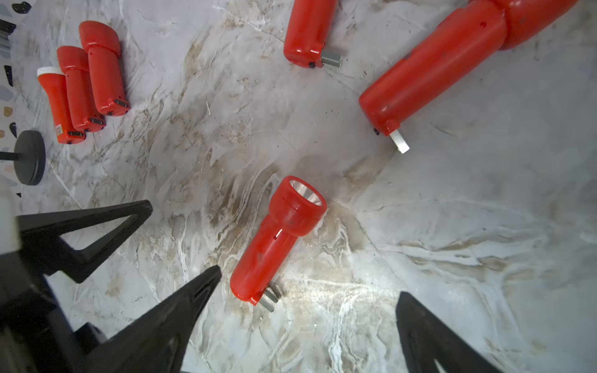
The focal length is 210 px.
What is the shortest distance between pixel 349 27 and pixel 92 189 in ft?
1.548

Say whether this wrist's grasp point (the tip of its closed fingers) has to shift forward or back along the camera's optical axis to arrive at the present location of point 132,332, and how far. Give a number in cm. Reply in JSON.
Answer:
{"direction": "back", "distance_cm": 2.5}

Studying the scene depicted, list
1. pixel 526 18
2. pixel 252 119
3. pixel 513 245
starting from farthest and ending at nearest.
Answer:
pixel 252 119, pixel 513 245, pixel 526 18

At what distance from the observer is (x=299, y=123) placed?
211mm

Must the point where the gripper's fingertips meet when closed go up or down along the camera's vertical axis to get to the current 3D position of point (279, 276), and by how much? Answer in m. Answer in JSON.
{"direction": "down", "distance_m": 0.039}

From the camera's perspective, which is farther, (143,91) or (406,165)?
(143,91)

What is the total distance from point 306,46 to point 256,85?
3.03 inches

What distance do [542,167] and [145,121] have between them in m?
0.431

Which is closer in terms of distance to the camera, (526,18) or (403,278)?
(526,18)

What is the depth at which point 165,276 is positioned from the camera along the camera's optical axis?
293 mm

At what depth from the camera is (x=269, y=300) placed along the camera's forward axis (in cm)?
22.0

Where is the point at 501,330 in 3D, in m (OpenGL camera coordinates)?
(0.146, -0.096, -0.148)

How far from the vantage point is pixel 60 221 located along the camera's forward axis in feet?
0.490

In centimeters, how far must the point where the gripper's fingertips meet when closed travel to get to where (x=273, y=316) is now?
15.3

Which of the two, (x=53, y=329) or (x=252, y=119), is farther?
(x=252, y=119)

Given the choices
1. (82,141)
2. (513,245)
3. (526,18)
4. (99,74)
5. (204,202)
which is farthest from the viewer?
(82,141)

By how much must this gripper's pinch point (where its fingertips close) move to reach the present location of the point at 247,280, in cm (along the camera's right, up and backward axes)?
(-4.4, -3.3, -10.1)

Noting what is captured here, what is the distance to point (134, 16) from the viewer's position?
1.062ft

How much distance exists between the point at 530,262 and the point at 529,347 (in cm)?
5.4

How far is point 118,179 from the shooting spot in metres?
0.339

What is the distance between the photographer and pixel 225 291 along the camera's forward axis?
0.821ft

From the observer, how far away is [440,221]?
0.162 metres

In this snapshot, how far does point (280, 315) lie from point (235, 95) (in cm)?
23.3

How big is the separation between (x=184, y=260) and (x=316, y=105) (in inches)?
9.69

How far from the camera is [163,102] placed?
29.5 cm

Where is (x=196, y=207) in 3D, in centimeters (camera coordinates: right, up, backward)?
(-12.6, -2.7, -26.9)

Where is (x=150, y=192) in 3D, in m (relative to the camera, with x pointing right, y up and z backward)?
(-0.211, -0.011, -0.307)
